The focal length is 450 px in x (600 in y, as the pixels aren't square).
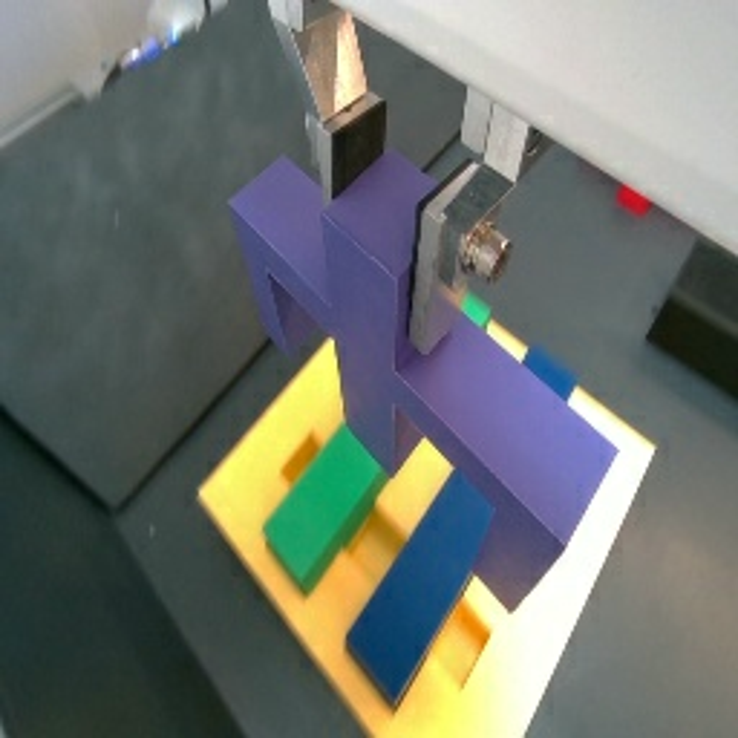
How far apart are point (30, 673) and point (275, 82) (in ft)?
1.293

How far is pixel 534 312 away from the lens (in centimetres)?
44.0

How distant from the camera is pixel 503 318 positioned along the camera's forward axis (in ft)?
1.444

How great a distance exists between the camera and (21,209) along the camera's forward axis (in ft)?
1.092

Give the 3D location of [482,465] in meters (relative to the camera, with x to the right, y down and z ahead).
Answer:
(0.039, 0.022, 0.143)

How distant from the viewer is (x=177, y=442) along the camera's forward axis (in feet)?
1.320

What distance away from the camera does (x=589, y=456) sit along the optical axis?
0.140m

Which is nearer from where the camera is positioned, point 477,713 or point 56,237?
point 477,713

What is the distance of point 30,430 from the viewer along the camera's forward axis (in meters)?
0.340

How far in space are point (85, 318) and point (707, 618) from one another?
492 mm

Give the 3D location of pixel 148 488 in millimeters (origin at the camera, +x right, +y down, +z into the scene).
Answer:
(-182, 75, 385)

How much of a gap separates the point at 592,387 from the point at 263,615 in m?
0.313

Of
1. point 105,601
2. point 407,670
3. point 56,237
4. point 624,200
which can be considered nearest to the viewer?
point 407,670

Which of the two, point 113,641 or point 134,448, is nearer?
point 113,641

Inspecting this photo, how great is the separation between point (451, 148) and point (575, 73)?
53.6 cm

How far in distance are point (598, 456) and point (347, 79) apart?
4.59 inches

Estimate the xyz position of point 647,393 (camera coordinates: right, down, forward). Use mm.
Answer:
(253, 14, 394)

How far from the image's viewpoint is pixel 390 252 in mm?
132

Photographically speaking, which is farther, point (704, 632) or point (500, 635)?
point (704, 632)

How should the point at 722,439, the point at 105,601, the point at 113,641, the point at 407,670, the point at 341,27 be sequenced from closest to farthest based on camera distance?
the point at 341,27, the point at 407,670, the point at 113,641, the point at 105,601, the point at 722,439

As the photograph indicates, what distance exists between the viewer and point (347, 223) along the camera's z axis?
0.453 ft

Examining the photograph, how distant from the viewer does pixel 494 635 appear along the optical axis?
271 mm

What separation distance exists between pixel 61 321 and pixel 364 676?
0.298 m
